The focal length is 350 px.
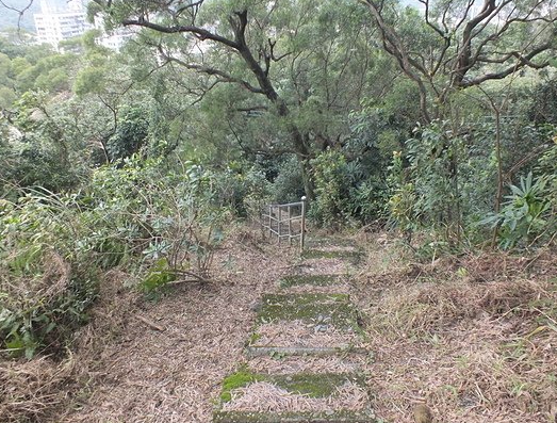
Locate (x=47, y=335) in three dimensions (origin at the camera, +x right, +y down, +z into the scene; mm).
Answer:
(-1373, 731, 2146)

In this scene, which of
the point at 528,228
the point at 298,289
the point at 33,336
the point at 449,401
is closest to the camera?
the point at 449,401

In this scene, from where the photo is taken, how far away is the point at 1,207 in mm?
2805

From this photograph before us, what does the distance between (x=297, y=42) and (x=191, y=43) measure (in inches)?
77.5

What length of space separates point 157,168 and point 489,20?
5.45 metres

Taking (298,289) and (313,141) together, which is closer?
(298,289)

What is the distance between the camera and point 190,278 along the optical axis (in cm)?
313

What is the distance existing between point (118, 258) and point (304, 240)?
2.64m

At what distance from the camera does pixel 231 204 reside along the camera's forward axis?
236 inches

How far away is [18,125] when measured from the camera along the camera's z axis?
5343mm

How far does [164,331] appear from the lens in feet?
8.28

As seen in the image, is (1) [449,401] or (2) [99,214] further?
(2) [99,214]

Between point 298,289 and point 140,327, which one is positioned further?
point 298,289

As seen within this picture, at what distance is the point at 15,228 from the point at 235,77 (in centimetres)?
520

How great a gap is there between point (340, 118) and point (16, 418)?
6.05m

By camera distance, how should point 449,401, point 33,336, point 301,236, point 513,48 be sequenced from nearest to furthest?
point 449,401 → point 33,336 → point 301,236 → point 513,48

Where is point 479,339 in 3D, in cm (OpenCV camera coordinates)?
(114, 72, 202)

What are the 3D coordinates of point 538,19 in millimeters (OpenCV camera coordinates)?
(4194, -3096, 5555)

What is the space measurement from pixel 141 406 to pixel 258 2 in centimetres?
528

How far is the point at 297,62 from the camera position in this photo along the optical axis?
731 cm

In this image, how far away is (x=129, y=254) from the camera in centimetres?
298

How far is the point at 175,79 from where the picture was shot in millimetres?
6755

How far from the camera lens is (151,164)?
11.1 feet
